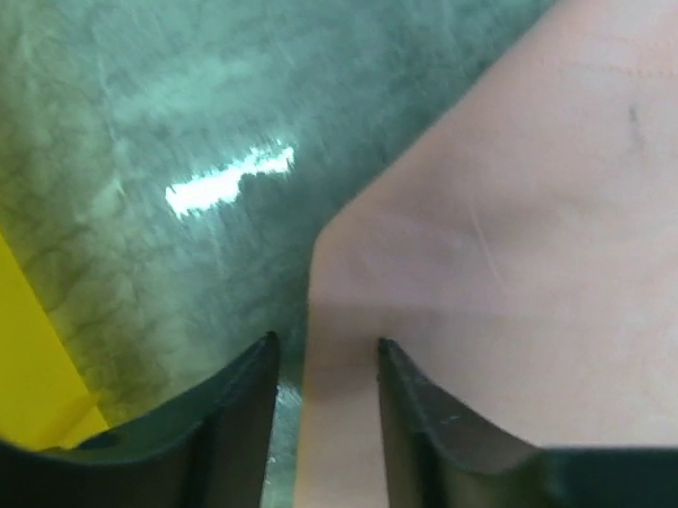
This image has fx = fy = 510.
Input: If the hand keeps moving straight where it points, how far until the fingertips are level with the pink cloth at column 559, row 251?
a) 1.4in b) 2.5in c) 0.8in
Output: c) 0.8in
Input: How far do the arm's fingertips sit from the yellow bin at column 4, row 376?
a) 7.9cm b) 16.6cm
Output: a) 7.9cm
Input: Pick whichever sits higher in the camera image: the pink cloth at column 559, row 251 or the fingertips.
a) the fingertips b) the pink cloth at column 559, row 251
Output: b) the pink cloth at column 559, row 251
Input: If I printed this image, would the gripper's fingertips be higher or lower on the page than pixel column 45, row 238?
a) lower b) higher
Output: a) lower
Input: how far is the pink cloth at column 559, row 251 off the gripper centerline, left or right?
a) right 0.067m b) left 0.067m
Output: a) right 0.067m
